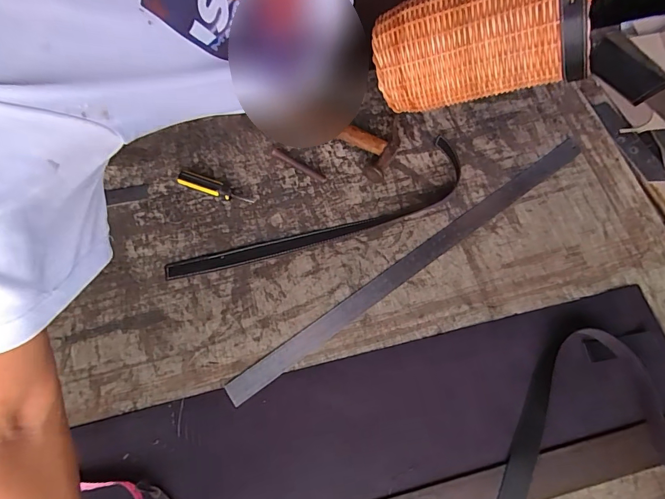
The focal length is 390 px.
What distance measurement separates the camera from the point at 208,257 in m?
0.555

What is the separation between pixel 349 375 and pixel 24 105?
1.369 ft

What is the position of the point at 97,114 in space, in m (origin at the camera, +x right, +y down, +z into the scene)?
(-0.148, -0.085, 0.246)

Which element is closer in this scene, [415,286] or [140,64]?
[140,64]

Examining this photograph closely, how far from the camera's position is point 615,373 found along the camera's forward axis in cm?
50.5

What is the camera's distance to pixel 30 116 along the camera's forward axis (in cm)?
20.8

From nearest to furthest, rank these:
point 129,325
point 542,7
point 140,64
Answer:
point 140,64
point 542,7
point 129,325

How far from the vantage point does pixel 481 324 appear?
52.0 centimetres

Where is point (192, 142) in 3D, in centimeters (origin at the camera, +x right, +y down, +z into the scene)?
(-22.4, -17.1, 62.4)

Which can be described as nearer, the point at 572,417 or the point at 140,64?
the point at 140,64

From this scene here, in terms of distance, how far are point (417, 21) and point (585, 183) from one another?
0.355 metres

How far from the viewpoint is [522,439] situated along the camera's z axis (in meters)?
0.462

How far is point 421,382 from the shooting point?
1.614ft

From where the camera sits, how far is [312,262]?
0.551 m

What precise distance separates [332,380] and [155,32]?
1.334 feet

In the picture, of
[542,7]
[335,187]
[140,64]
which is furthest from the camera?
[335,187]

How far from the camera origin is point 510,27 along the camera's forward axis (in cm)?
45.9

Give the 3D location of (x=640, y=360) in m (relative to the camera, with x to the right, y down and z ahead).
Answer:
(0.384, 0.138, 0.489)

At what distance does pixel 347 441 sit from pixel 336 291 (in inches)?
7.27

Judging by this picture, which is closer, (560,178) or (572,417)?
(572,417)

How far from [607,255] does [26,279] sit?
0.670 m

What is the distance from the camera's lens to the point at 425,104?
1.872 feet

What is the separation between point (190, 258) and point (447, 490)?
0.439 meters
